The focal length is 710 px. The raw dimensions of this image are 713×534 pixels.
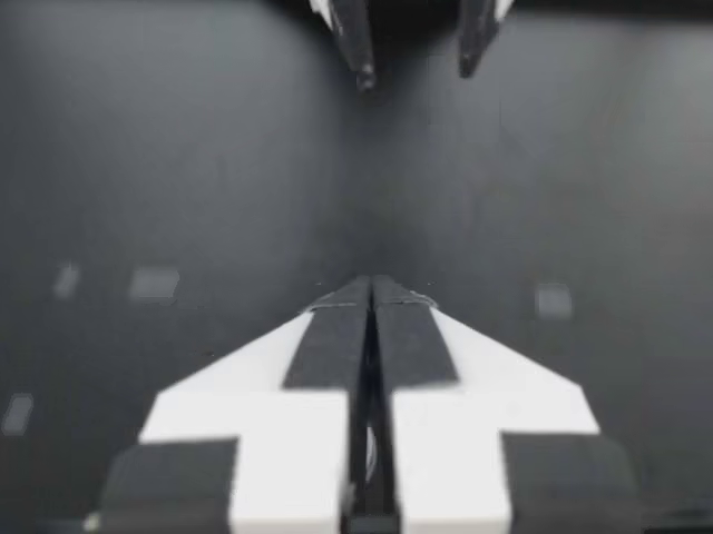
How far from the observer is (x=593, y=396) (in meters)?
0.347

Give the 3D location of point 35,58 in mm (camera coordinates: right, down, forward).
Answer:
(-241, -144, 497)

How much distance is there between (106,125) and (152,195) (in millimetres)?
74

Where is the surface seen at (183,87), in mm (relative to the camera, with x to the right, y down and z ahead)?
(-133, -120, 485)

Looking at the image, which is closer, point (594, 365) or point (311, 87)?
point (594, 365)

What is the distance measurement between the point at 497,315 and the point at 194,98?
0.254 meters

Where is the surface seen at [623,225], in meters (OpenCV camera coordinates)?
(0.145, -0.023, 0.421)

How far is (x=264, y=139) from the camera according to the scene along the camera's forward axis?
45.5 centimetres

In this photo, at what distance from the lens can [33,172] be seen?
0.427 metres

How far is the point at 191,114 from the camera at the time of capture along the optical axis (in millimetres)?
468

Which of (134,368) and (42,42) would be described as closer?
(134,368)

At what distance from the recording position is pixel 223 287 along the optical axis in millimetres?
380

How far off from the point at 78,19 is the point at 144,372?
0.319 meters

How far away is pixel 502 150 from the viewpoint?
0.458 m

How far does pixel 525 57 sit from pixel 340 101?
0.480 feet

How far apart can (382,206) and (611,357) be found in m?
0.154

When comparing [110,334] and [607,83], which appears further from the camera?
[607,83]

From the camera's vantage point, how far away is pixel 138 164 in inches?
17.17

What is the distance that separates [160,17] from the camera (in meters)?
0.537

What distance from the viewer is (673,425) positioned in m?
0.339

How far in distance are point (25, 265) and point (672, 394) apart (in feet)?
1.127
